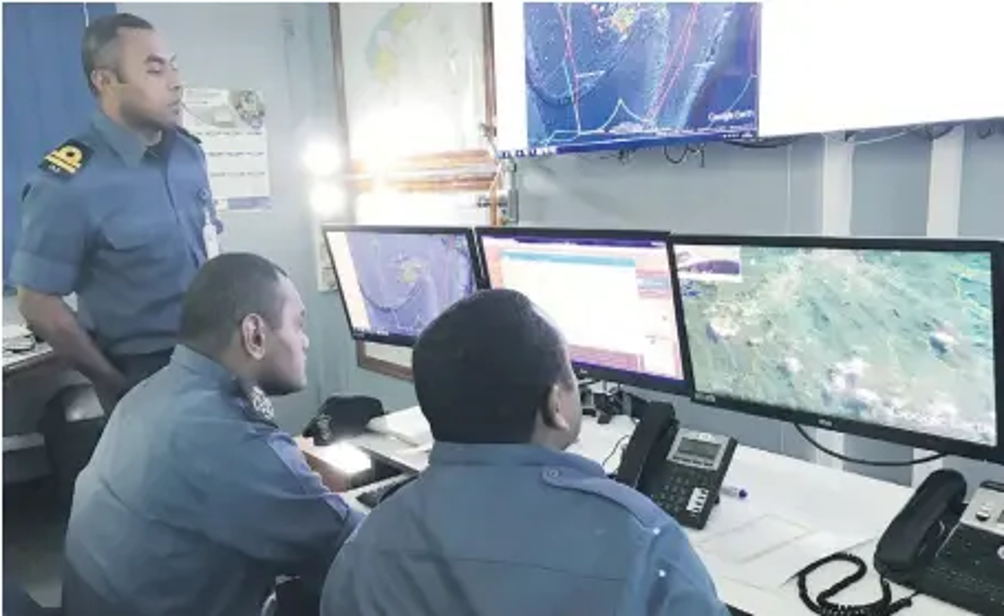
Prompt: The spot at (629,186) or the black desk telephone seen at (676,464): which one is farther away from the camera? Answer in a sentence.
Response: Of the spot at (629,186) and the black desk telephone seen at (676,464), the one sitting further away is the spot at (629,186).

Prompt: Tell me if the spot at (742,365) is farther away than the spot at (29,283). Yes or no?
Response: No

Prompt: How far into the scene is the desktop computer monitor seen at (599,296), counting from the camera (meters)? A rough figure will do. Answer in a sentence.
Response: Seen from the camera, the desktop computer monitor seen at (599,296) lies at a depth of 2.6 m.

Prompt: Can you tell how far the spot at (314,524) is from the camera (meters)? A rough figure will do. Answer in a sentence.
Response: From the lens, the spot at (314,524) is about 2.2 m away.

